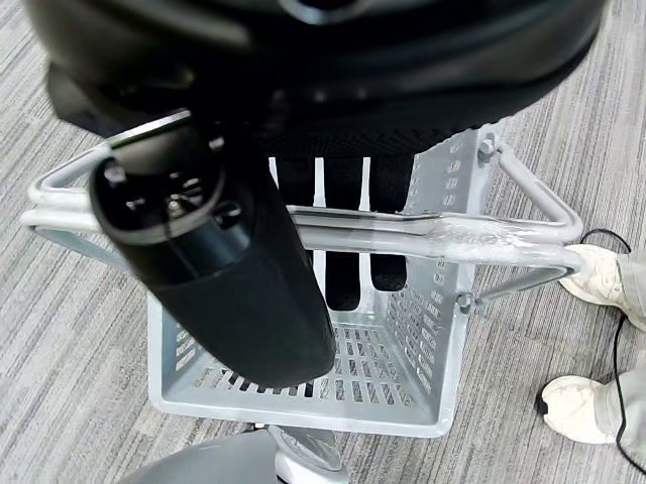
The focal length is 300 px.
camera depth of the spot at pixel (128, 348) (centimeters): 59.8
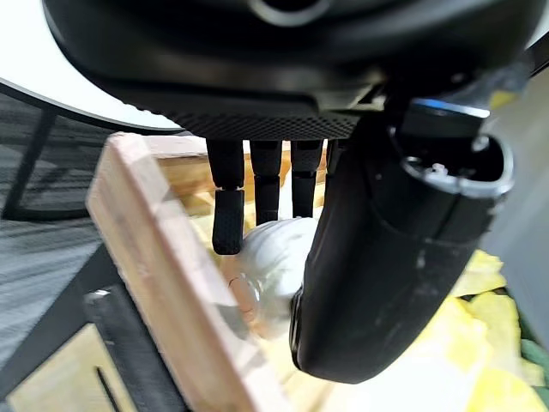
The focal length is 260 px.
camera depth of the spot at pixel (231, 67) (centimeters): 4.8
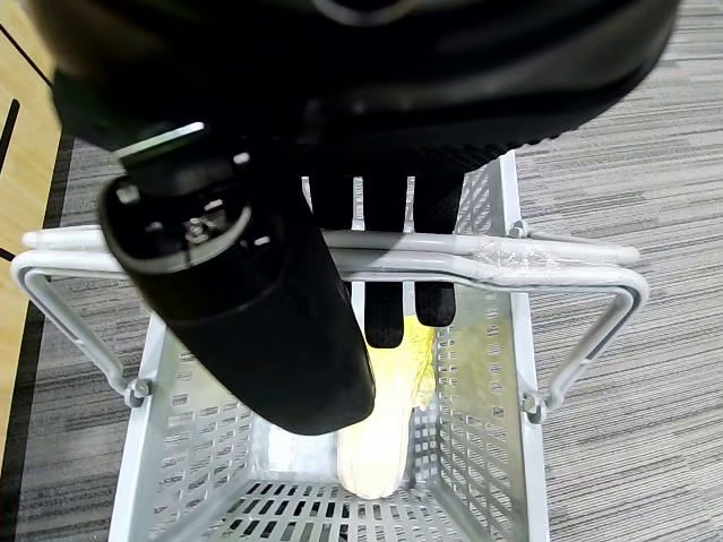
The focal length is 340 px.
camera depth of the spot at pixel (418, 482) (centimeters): 38.1
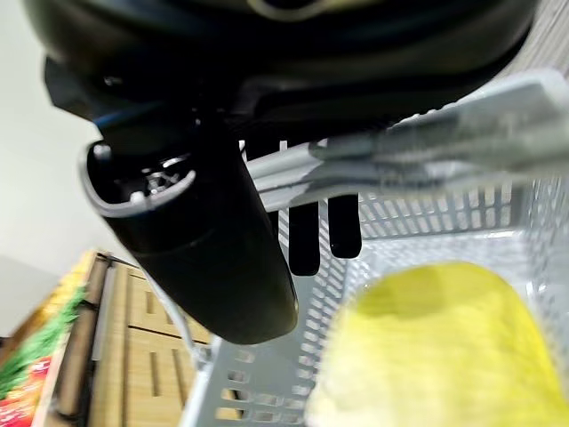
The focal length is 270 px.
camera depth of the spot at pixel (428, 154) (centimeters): 9.9
